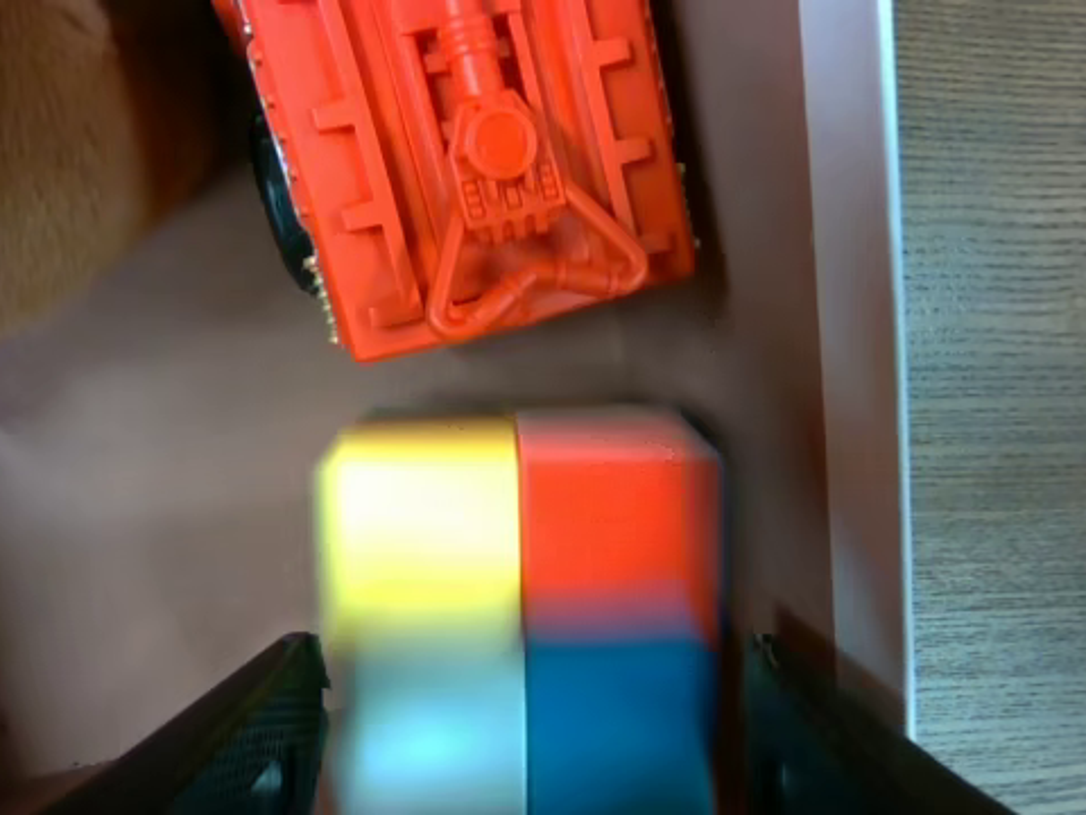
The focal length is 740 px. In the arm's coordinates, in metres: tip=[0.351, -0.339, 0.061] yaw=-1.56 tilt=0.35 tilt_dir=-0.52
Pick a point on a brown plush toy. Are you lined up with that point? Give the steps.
Brown plush toy: at (26, 116)
Spot straight below the gripper: (531, 669)
Gap right in the image ≈ -0.057 m
Gap up in the image ≈ 0.068 m
Image right, in the arm's axes = (cos(yaw), sin(yaw)) = (cos(-1.56), sin(-1.56)) = (0.011, -1.000)
Image up, in the arm's axes = (-sin(yaw), cos(yaw)) = (1.000, 0.011)
Move = gap right × image right + gap up × image up = -0.057 × (0.011, -1.000) + 0.068 × (1.000, 0.011) = (0.067, 0.058) m
New position = tip + move = (0.351, -0.339) + (0.067, 0.058) = (0.418, -0.281) m
Length of the move = √(0.067² + 0.058²) = 0.089 m
Lined up (within 0.02 m)? 0.089 ≥ 0.02, so no
